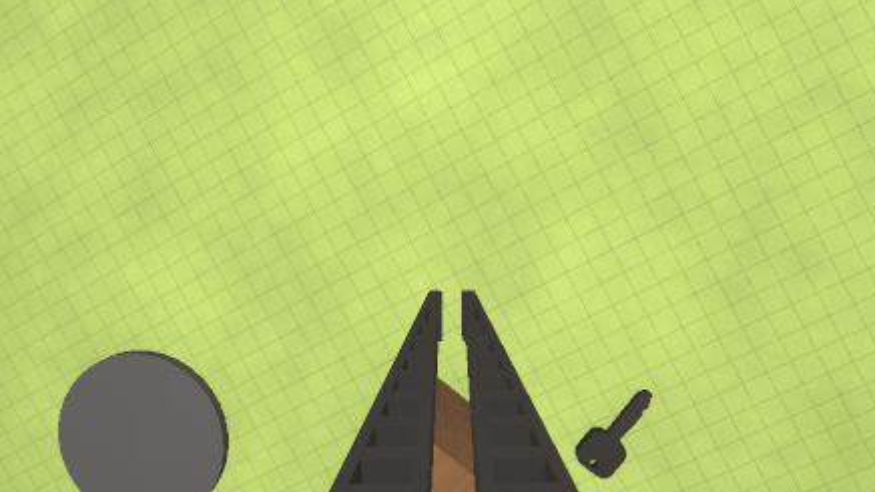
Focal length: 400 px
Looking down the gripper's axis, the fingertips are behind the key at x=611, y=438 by 0.7 inches.
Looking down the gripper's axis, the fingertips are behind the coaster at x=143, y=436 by 1.3 inches.
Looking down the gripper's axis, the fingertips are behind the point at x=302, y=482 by 1.1 inches.
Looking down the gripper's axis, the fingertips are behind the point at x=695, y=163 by 1.8 inches.
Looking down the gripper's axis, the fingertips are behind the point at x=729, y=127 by 1.8 inches.
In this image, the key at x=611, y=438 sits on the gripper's right.
